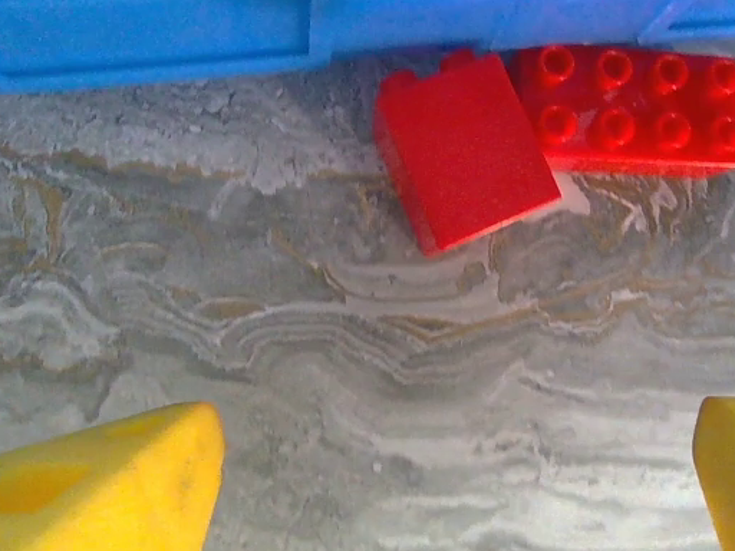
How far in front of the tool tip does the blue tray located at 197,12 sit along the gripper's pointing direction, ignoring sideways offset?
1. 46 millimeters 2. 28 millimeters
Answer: 1.
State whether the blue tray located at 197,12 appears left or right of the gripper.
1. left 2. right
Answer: 1.
